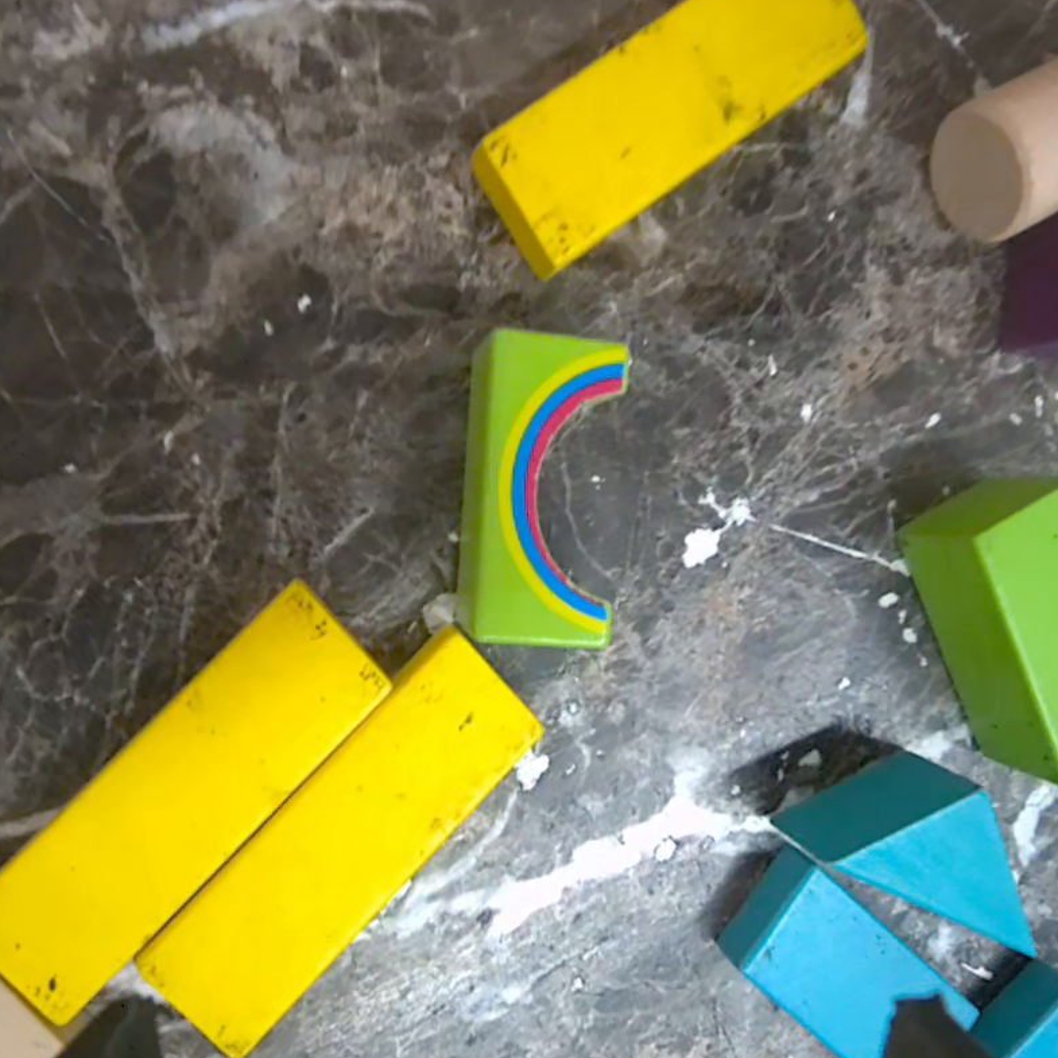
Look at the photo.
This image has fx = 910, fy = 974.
A grasp on the yellow wooden bar seen at (445, 736) requires a jaw opening of about 29 millimeters.
The yellow wooden bar seen at (445, 736) lies at roughly 191 millimeters from the camera.
